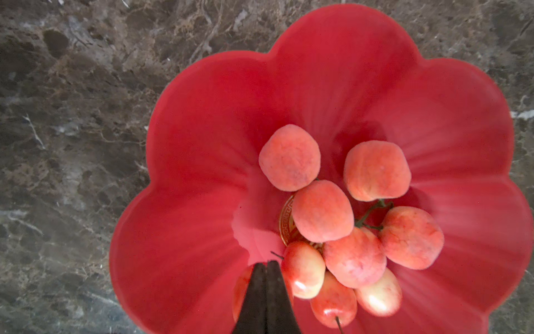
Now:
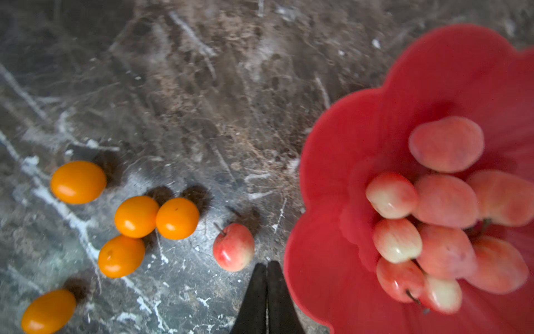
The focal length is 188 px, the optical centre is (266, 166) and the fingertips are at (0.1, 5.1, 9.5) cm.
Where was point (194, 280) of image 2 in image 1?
out of view
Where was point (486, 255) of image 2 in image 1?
[395, 237]
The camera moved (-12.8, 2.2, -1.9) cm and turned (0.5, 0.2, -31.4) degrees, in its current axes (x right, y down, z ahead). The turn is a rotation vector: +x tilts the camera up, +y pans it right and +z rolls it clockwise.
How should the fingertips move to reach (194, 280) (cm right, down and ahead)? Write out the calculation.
Same point in image 1: out of view, so can't triangulate
Depth by eye ≈ 18.8 cm
Right of the camera ≈ -7.2 cm
Down from the camera ≈ 10.7 cm
From the fingertips = (right, down, depth) − fingertips = (-7.2, 10.7, 18.8) − (0.1, 5.1, 9.5) = (-7.3, 5.6, 9.3) cm
Between the fingers? no
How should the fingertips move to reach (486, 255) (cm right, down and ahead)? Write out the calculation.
Same point in image 1: (395, 237)
Lens distortion: small
With the camera's turn undone = (395, 237) rotated by (-0.5, -0.2, 31.4) degrees = (338, 296)
Shift in x = 338 − 486 = -148 px
Pixels from centre = 338 − 266 = 72 px
Depth = (focal length × move right − pixels from centre × move ahead) ÷ shift = (188 × (-12.8) − 72 × (-1.9)) ÷ (-148) = (-2406.4 − (-136.8)) ÷ (-148) = -2269.6 ÷ (-148) = 15.3 cm
Right of the camera ≈ 18.1 cm
Down from the camera ≈ 6.8 cm
From the fingertips = (right, down, depth) − fingertips = (18.1, 6.8, 15.3) − (0.1, 5.1, 9.5) = (18.0, 1.7, 5.8) cm
Between the fingers? no
